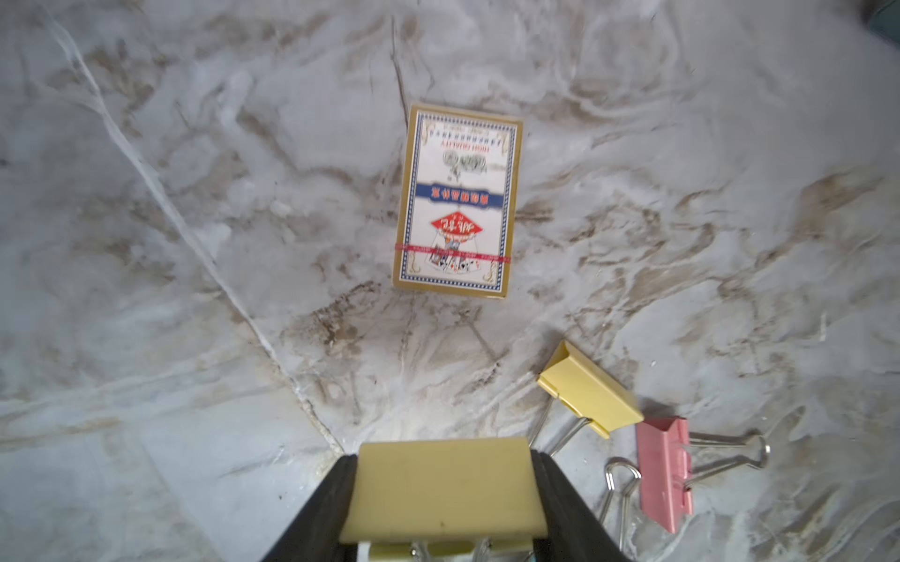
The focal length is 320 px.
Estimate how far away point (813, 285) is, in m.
0.189
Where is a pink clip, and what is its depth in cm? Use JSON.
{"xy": [663, 459], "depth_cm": 16.8}
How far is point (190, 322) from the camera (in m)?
0.166
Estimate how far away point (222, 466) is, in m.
0.166
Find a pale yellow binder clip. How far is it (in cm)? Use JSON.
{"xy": [573, 379], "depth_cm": 16.4}
